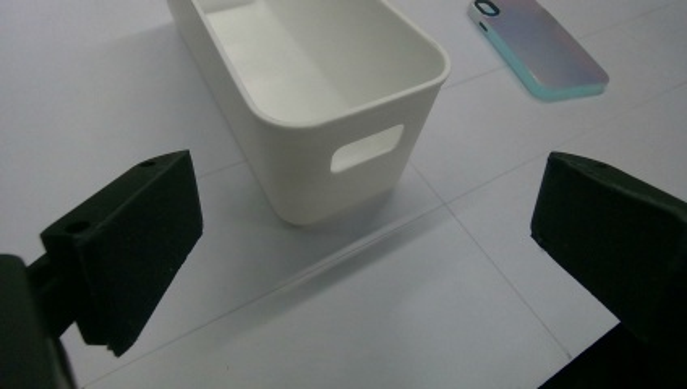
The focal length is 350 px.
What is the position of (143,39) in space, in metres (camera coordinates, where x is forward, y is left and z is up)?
(0.309, 0.177, 0.137)

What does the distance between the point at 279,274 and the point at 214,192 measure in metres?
0.072

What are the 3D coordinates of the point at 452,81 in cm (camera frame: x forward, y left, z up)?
(30.3, -9.4, 9.8)

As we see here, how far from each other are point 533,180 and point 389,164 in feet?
0.395

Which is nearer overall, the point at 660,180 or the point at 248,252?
the point at 248,252

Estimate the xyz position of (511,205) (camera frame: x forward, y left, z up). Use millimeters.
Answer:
(236, -113, -7)

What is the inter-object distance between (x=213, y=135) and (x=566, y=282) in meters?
0.250

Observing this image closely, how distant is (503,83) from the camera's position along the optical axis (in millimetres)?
307

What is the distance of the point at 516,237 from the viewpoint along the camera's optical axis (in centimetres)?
22.3

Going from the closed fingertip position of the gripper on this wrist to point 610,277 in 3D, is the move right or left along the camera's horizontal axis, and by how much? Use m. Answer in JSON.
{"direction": "right", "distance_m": 0.052}

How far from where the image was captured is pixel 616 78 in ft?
1.055

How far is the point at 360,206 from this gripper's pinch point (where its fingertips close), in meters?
0.121

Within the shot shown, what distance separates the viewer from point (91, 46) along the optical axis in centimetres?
29.9

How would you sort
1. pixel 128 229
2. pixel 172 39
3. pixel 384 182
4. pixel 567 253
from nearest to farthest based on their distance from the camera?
pixel 128 229, pixel 567 253, pixel 384 182, pixel 172 39

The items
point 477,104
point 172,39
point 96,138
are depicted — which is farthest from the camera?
point 172,39

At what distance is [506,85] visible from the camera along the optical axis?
306 millimetres

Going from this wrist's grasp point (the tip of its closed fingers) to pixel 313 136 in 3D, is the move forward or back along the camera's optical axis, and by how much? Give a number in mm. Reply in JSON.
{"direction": "forward", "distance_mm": 35}

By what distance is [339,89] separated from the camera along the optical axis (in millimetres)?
278

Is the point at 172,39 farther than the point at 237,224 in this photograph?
Yes

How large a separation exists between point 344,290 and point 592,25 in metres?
0.391

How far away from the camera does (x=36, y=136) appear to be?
0.241 meters

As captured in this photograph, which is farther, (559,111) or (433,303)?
(559,111)

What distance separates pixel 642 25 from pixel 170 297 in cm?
51.1

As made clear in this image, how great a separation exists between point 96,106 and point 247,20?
0.500 ft

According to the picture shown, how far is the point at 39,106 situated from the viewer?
257mm

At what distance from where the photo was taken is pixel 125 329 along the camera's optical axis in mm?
64

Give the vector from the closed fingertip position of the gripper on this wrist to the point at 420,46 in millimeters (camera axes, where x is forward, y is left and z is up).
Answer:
(69, -34, 70)
